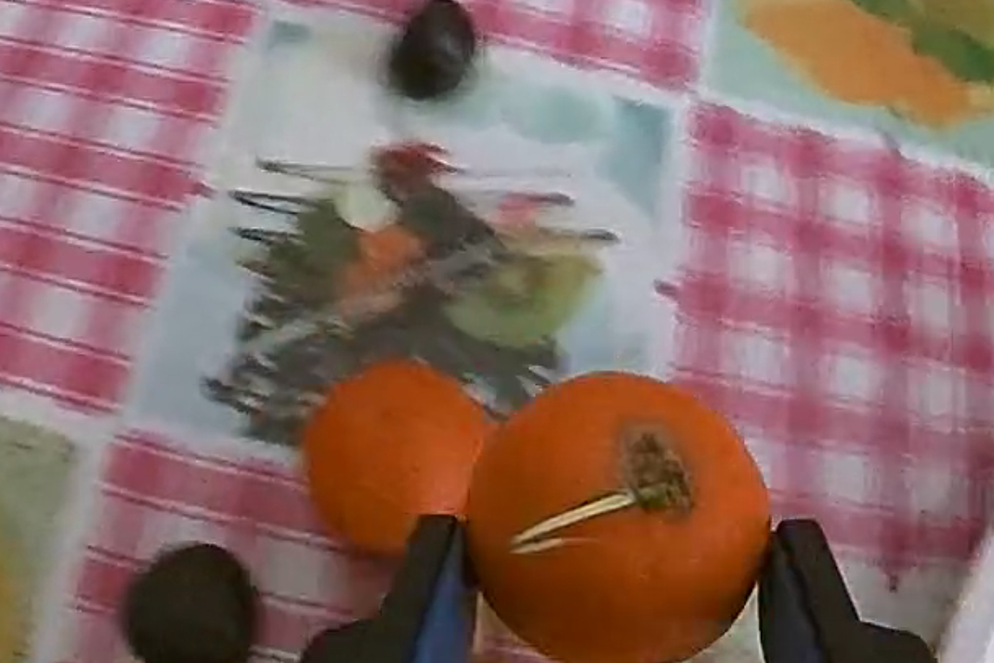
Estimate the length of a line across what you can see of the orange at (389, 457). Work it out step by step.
Real size ≈ 3.9 cm
Edges: (346, 544), (433, 370)
Size in the image = √((433 − 346)² + (544 − 370)²) = 195 px
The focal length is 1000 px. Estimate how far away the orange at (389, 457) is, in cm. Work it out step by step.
Distance from the camera = focal length × real size ÷ size in the image = 1000 × 3.9 ÷ 195 = 20.0 cm
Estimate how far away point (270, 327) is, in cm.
22.3
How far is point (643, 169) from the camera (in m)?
0.265
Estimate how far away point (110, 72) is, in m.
0.240
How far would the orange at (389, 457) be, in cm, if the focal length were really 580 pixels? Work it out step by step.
Distance from the camera = focal length × real size ÷ size in the image = 580 × 3.9 ÷ 195 = 11.6 cm
